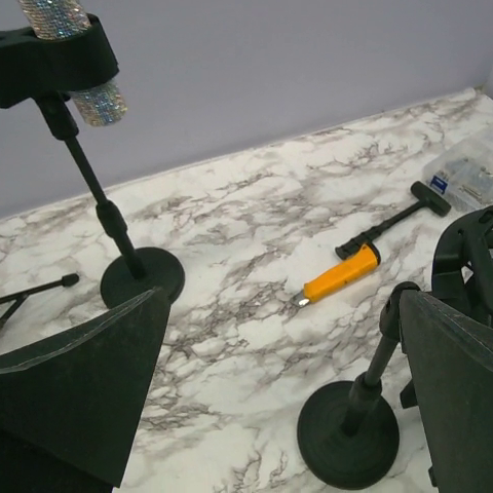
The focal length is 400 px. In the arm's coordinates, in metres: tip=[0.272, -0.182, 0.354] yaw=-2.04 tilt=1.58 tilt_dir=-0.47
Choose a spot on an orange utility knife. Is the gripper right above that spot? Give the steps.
Orange utility knife: at (366, 261)
Spot straight below the gripper: (286, 484)
Offset right in the picture ≈ 0.102 m
Offset up in the picture ≈ 0.266 m
Picture right, in the arm's axes = (cos(yaw), sin(yaw)) = (cos(-2.04), sin(-2.04)) = (-0.452, -0.892)
Picture up, in the arm's axes = (-sin(yaw), cos(yaw)) = (0.892, -0.452)
Move = offset right × picture right + offset up × picture up = 0.102 × (-0.452, -0.892) + 0.266 × (0.892, -0.452) = (0.191, -0.211) m
Goal = tip + move = (0.272, -0.182) + (0.191, -0.211) = (0.463, -0.393) m
Distance to move = √(0.191² + (-0.211)²) = 0.285 m
Lined up (within 0.02 m)? 0.285 ≥ 0.02, so no
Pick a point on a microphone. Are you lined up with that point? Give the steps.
Microphone: at (55, 20)
Spot straight below the gripper: (286, 484)
Offset right in the picture ≈ -0.175 m
Offset up in the picture ≈ 0.233 m
Picture right, in the arm's axes = (cos(yaw), sin(yaw)) = (cos(-2.04), sin(-2.04)) = (-0.452, -0.892)
Picture up, in the arm's axes = (-sin(yaw), cos(yaw)) = (0.892, -0.452)
Move = offset right × picture right + offset up × picture up = -0.175 × (-0.452, -0.892) + 0.233 × (0.892, -0.452) = (0.287, 0.051) m
Goal = tip + move = (0.272, -0.182) + (0.287, 0.051) = (0.559, -0.131) m
Distance to move = √(0.287² + 0.051²) = 0.291 m
Lined up (within 0.02 m)? 0.291 ≥ 0.02, so no
